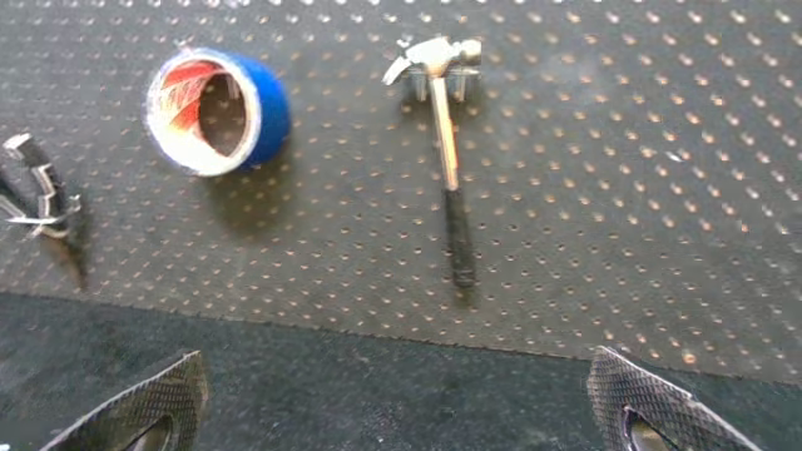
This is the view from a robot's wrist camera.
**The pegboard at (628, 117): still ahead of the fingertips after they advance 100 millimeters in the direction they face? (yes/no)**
yes

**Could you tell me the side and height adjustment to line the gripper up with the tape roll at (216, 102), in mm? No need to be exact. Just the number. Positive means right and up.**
-156, 7

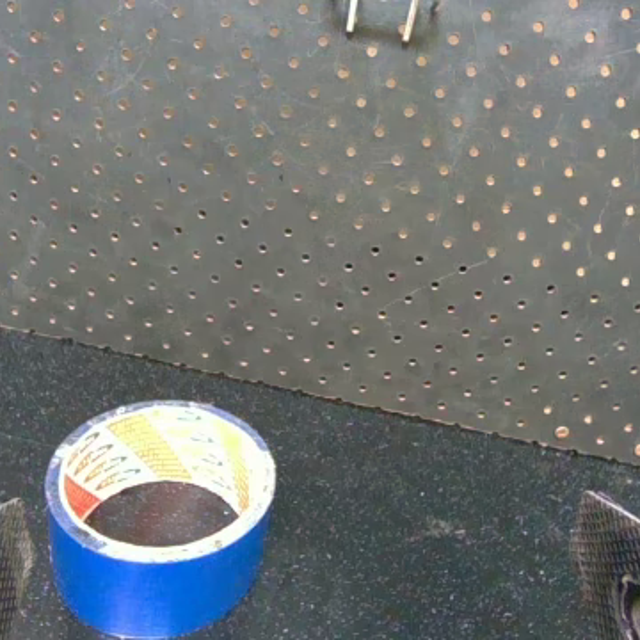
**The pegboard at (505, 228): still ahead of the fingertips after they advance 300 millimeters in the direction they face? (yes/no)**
no

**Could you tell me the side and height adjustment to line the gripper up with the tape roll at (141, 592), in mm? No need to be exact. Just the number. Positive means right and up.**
-60, -112

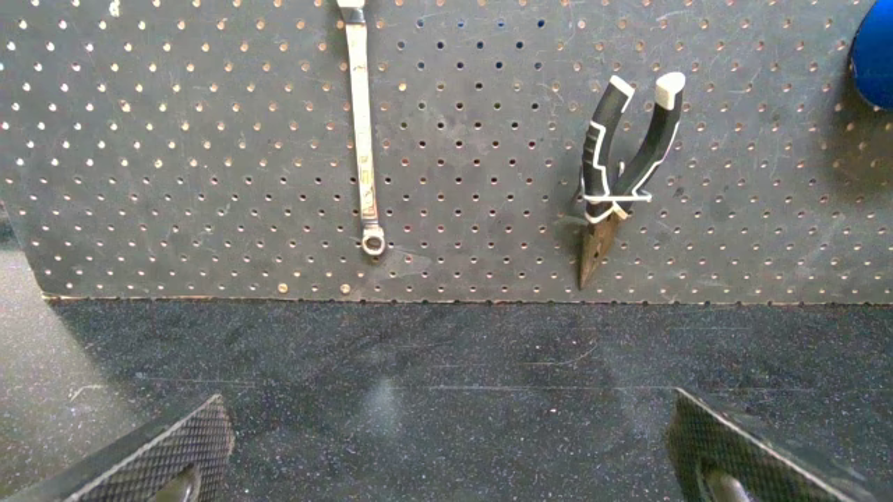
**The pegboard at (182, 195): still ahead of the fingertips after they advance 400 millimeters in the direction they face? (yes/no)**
no

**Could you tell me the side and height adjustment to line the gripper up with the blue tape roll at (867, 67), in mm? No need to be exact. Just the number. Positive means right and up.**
255, 52

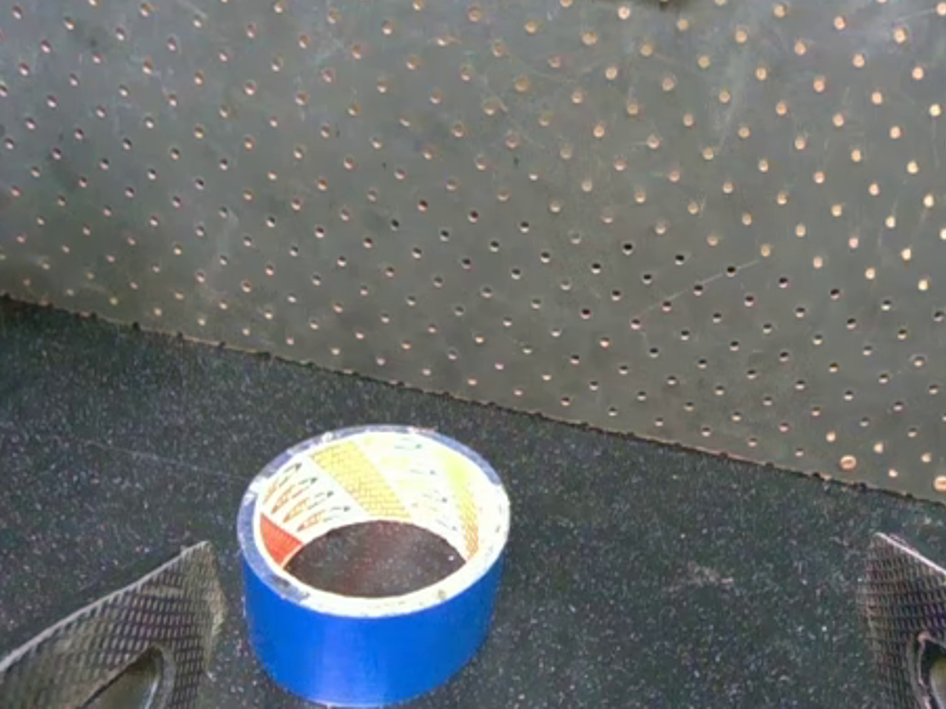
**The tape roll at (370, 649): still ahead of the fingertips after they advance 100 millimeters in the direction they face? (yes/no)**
no

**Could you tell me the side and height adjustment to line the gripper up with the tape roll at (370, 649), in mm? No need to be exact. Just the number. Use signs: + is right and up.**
-55, -111

